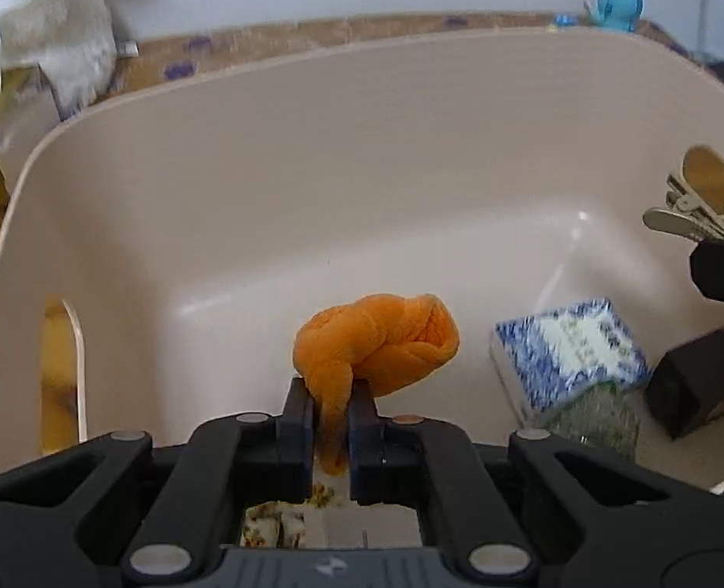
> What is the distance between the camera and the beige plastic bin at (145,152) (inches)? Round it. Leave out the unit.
9
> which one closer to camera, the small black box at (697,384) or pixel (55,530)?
pixel (55,530)
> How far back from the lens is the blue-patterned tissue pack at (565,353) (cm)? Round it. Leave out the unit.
24
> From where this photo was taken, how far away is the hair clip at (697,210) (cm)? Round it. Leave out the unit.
16
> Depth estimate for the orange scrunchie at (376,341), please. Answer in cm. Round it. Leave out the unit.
15
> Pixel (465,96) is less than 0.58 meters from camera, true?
Yep.
